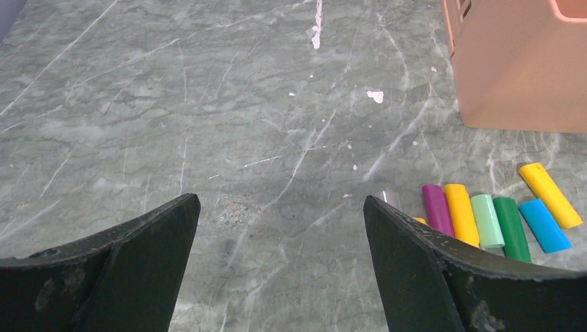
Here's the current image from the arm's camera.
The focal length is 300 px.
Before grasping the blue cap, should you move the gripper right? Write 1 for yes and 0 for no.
1

